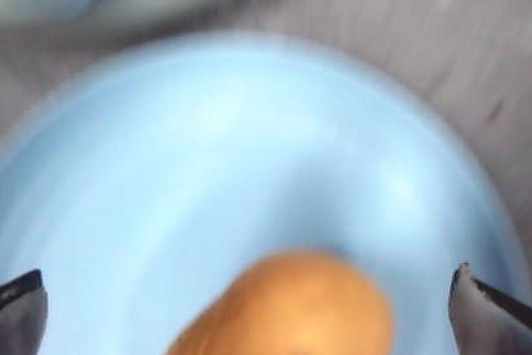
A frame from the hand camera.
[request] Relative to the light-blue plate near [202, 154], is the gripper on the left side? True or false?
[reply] false
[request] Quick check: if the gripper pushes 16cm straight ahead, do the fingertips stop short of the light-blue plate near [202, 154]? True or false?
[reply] false
